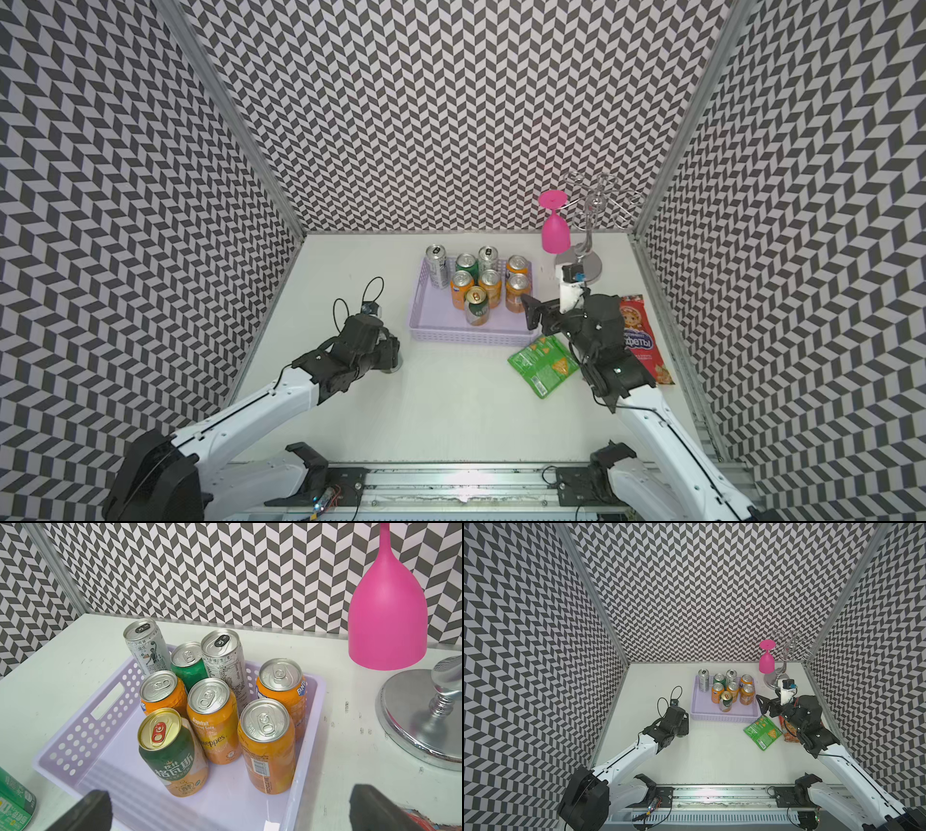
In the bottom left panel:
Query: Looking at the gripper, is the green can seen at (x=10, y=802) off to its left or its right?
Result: left
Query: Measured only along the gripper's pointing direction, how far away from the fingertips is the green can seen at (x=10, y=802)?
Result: 15 centimetres
